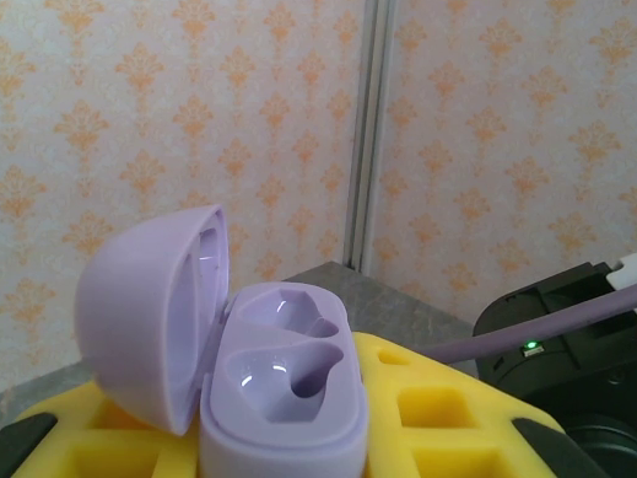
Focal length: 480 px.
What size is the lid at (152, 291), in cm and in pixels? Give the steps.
True size ≈ 2.8 cm
Endpoints: (119, 404), (175, 213)
Size in the image = √((175 − 119)² + (404 − 213)²) = 199 px
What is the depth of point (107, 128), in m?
0.544
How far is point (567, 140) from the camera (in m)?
0.633
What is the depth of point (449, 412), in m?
0.067
